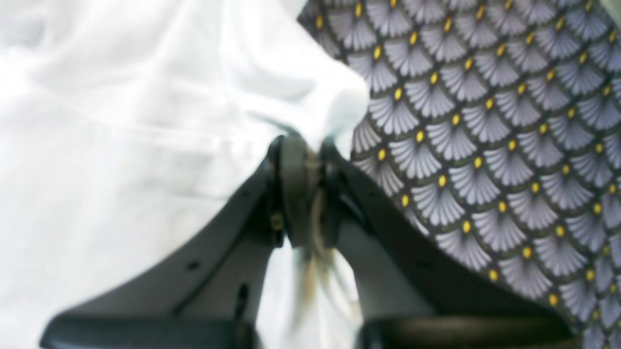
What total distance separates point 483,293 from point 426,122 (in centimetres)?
12.4

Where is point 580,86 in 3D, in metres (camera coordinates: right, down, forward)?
(0.178, -0.059, 0.173)

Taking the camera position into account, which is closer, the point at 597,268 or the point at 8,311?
the point at 8,311

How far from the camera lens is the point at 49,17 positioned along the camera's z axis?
0.410 feet

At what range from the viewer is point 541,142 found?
16.3cm

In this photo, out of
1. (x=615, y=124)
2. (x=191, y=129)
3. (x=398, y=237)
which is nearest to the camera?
(x=398, y=237)

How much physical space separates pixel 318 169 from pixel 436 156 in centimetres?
8.8

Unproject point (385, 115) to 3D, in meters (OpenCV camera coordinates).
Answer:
(0.043, -0.035, 0.154)

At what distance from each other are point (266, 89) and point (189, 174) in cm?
5.3

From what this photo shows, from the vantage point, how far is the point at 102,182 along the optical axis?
0.125 meters

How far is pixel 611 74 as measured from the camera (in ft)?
0.566

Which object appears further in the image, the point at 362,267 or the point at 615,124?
the point at 615,124

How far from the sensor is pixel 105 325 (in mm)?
38

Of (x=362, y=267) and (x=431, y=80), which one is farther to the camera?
(x=431, y=80)

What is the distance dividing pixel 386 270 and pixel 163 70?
0.429 ft

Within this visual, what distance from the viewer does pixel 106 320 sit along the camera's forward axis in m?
0.039

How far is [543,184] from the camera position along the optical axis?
0.158 m

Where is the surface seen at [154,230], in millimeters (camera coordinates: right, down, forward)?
(-74, 26, 125)

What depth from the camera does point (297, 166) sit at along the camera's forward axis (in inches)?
3.71

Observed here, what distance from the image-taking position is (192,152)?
4.86 inches

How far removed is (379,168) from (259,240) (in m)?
0.088

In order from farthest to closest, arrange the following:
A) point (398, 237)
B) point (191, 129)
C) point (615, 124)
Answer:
point (615, 124) > point (191, 129) > point (398, 237)

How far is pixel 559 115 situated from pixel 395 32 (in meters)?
0.118
